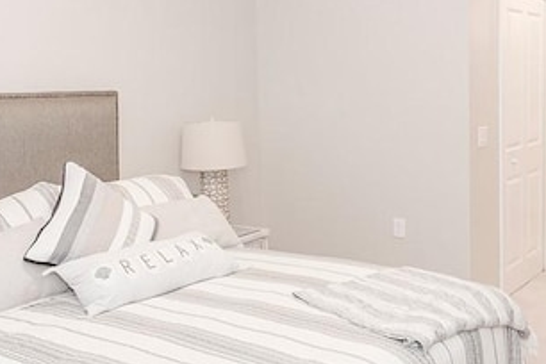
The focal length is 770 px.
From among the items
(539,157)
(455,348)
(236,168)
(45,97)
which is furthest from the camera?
(539,157)

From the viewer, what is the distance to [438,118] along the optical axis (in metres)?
4.31

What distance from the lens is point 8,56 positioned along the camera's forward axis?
11.1 feet

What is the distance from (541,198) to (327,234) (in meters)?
1.67

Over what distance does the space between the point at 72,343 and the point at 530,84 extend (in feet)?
12.7

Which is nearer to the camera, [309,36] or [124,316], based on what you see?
[124,316]

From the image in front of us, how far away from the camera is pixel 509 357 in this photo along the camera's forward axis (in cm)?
260

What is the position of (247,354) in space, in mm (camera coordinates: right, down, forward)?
(-72, 466, 2107)

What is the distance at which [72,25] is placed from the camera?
3678 mm

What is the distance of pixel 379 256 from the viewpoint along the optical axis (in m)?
4.60

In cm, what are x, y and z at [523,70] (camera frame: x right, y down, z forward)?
(161, -72, 499)

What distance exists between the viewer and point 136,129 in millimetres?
4082

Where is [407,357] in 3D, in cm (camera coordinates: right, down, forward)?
(37, 48, 215)

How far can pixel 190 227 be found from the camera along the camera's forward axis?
3198 millimetres

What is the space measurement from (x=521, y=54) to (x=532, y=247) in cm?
133

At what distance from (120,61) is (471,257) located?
2.20m

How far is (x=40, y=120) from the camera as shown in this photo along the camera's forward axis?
3357 mm

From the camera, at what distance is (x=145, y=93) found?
4117 millimetres

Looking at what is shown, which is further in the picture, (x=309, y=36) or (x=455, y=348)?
(x=309, y=36)

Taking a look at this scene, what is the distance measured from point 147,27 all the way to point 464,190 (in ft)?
6.39

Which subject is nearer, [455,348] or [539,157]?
[455,348]

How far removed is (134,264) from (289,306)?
1.85 feet

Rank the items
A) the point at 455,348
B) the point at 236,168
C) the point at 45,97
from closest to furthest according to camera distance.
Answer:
the point at 455,348 → the point at 45,97 → the point at 236,168
